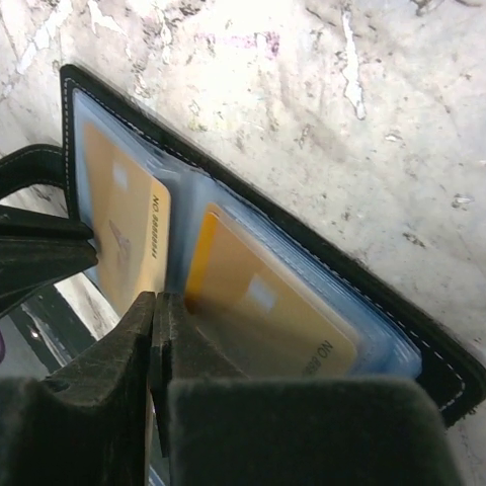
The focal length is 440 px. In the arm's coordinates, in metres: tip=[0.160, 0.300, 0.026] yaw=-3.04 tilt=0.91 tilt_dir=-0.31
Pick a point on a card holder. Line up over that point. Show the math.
Card holder: pixel (454, 379)
Going straight down, the gripper lands at: (190, 283)
Offset right in the image ≈ 0.084 m
Offset up in the image ≈ 0.026 m (as if seen from straight overhead; perspective puts the point's pixel below the landing spot)
Image right, in the arm's axes = (cos(yaw), sin(yaw)) = (cos(-3.04), sin(-3.04)) = (-0.995, -0.101)
Image up, in the arm's axes = (-sin(yaw), cos(yaw)) = (0.101, -0.995)
Move = offset right × image right + offset up × image up = 0.084 × (-0.995, -0.101) + 0.026 × (0.101, -0.995) = (-0.081, -0.034) m
Target = tip + move = (0.160, 0.300) + (-0.081, -0.034) = (0.079, 0.266) m
Distance to move = √((-0.081)² + (-0.034)²) = 0.088 m
Lined up before the move (within 0.02 m)? 0.088 ≥ 0.02, so no
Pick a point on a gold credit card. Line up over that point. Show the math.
Gold credit card: pixel (129, 194)
Going straight down, the gripper lands at: (190, 283)
Offset right in the image ≈ -0.022 m
Offset up in the image ≈ 0.030 m
Image right, in the arm's axes = (cos(yaw), sin(yaw)) = (cos(-3.04), sin(-3.04)) = (-0.995, -0.101)
Image up, in the arm's axes = (-sin(yaw), cos(yaw)) = (0.101, -0.995)
Move = offset right × image right + offset up × image up = -0.022 × (-0.995, -0.101) + 0.030 × (0.101, -0.995) = (0.025, -0.028) m
Target = tip + move = (0.160, 0.300) + (0.025, -0.028) = (0.185, 0.272) m
Distance to move = √(0.025² + (-0.028)²) = 0.038 m
Lined up before the move (within 0.02 m)? 0.038 ≥ 0.02, so no
